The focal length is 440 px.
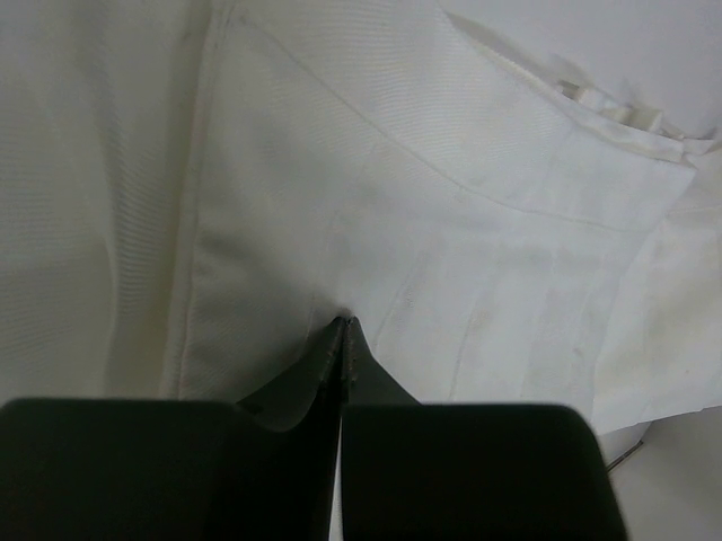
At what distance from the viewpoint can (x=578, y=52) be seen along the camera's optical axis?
0.521ft

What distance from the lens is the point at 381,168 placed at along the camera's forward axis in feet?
0.41

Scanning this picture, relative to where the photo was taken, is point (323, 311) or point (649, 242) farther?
point (649, 242)

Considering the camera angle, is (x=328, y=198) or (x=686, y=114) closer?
(x=328, y=198)

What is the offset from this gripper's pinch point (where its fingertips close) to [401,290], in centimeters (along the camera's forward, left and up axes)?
(0.2, -2.0, 1.1)

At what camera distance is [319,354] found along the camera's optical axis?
10.8cm

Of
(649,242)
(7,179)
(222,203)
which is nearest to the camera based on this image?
(7,179)

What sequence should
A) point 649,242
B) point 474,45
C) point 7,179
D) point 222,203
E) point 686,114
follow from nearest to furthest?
point 7,179 → point 222,203 → point 474,45 → point 686,114 → point 649,242

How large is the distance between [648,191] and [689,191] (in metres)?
0.07

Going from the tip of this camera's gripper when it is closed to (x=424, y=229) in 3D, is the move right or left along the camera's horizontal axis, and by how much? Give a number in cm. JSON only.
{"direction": "right", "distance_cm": 2.7}

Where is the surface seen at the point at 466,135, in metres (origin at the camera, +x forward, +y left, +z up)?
(0.140, -0.033, 0.044)

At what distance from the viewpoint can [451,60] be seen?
12.7 centimetres

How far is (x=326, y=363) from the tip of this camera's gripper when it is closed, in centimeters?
4.8

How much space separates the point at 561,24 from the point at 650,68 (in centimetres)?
7.0

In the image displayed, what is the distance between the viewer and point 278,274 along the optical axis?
0.392ft

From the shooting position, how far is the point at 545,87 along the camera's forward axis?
0.511 feet

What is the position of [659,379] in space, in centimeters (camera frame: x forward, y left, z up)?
(32.1, -21.9, -7.7)

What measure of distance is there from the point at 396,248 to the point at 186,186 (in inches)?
2.67

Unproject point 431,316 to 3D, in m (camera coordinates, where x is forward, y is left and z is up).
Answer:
(0.168, -0.027, -0.016)

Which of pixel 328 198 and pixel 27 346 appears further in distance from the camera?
pixel 328 198

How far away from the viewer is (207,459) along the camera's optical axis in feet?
0.10

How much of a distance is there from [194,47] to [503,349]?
0.578 ft

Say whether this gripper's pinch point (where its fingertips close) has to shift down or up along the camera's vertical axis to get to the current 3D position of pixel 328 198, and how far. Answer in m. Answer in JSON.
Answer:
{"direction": "up", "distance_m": 0.037}

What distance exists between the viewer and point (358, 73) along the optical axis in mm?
110

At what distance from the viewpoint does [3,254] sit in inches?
3.29
